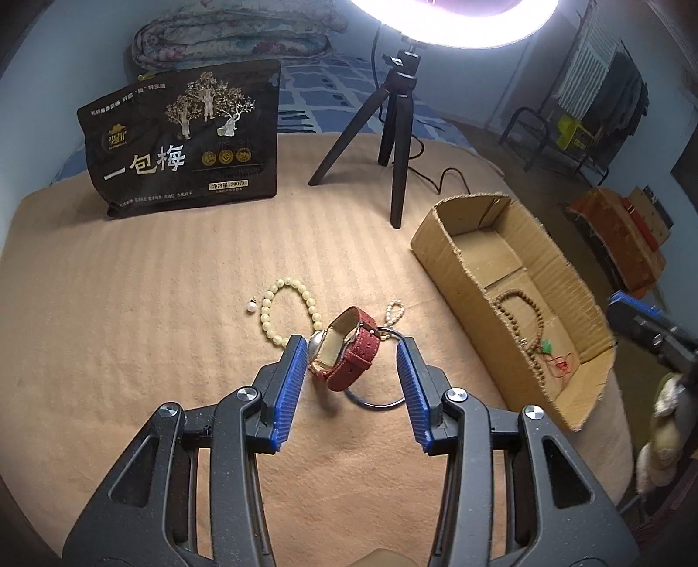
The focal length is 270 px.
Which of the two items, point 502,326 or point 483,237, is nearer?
point 502,326

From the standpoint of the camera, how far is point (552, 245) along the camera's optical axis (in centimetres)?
27.2

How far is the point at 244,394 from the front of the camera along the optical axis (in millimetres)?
77

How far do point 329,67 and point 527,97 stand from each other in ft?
5.663

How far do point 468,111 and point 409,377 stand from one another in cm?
207.6

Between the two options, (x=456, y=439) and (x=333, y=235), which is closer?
(x=456, y=439)

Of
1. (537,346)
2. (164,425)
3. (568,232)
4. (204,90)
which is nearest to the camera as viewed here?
(164,425)

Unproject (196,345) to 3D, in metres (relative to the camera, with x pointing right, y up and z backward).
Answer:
(-0.125, -0.058, -0.189)

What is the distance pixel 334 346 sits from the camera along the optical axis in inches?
8.07

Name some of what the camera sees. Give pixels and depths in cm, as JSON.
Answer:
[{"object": "bed", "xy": [131, 305], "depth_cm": 19.0}, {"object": "red watch", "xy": [347, 349], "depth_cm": 16.7}]

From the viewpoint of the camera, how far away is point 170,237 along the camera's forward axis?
241 millimetres

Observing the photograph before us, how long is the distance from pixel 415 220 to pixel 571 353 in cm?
27.6

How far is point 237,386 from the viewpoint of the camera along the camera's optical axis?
0.591ft

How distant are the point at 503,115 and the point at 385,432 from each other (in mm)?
2291

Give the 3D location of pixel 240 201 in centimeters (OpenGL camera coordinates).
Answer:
(-12.9, 8.6, -29.0)

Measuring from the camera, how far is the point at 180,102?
18.6cm

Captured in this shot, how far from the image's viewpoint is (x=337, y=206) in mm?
314

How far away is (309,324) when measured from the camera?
22.3 centimetres
